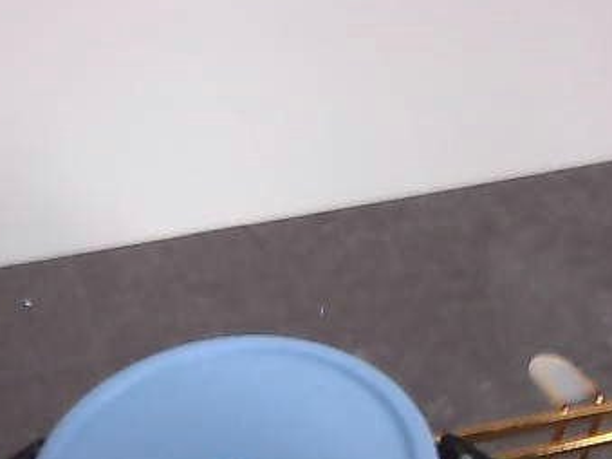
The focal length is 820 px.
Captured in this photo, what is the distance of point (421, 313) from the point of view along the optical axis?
2.103 ft

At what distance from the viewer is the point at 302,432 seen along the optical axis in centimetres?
10.7

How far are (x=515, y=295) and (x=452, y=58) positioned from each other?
0.694 ft

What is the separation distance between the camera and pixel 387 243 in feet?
2.385

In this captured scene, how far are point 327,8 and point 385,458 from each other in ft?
1.932

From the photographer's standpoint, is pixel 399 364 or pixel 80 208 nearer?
pixel 399 364

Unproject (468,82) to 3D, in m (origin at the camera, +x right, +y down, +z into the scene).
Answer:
(0.142, -0.128, 0.750)

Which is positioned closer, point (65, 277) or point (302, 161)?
point (65, 277)

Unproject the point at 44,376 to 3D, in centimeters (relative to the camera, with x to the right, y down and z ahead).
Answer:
(-18.0, 10.1, 54.8)

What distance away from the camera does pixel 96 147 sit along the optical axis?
0.629 meters

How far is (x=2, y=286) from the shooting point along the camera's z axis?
25.09 inches

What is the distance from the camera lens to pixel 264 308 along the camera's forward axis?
2.080ft

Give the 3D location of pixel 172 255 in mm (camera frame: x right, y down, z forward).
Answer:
(-114, 22, 691)

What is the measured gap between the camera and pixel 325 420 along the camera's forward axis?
0.108 m

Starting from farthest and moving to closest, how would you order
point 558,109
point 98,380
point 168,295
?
point 558,109, point 168,295, point 98,380

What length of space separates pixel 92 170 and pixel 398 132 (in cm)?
27.2

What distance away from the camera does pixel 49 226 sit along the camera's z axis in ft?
2.113

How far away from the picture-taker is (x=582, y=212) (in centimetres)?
80.1

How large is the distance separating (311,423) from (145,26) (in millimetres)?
537

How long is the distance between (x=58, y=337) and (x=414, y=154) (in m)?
0.362

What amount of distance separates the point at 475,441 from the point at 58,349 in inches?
14.52

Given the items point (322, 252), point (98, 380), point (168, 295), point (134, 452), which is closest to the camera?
point (134, 452)
